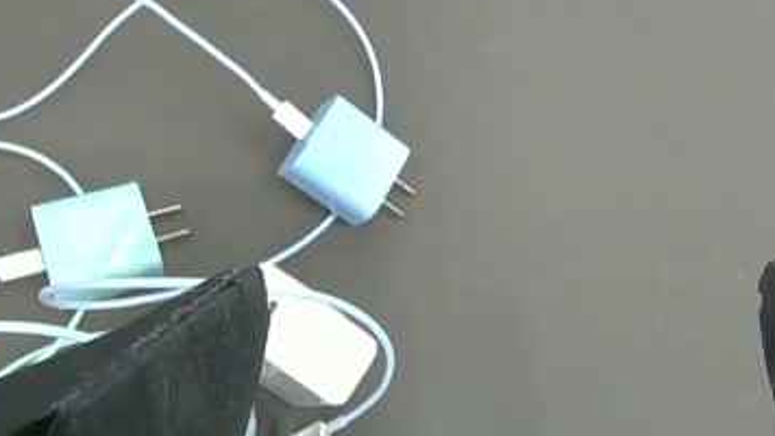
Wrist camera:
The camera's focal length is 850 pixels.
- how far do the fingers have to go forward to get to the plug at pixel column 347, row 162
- 6.3 in
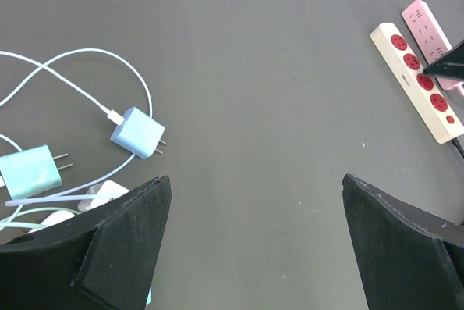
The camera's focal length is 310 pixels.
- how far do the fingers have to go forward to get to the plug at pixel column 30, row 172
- 3.2 in
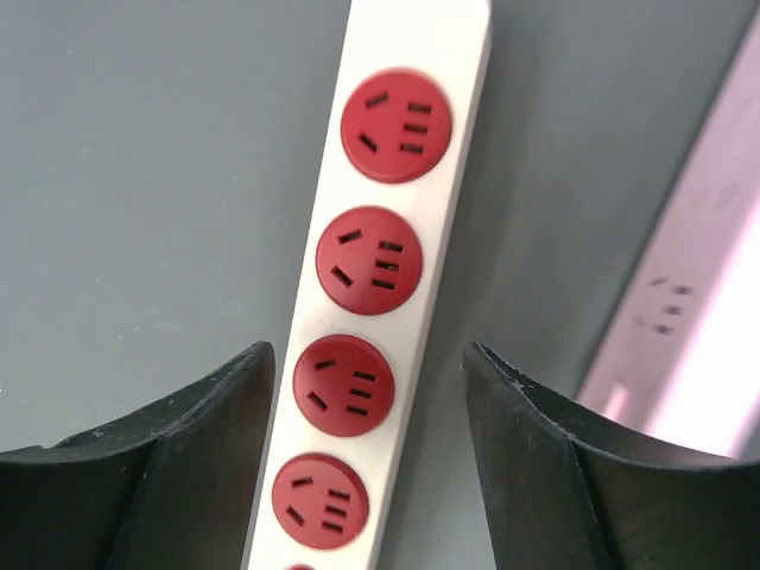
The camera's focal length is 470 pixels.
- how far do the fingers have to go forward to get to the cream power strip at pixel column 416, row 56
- 2.9 in
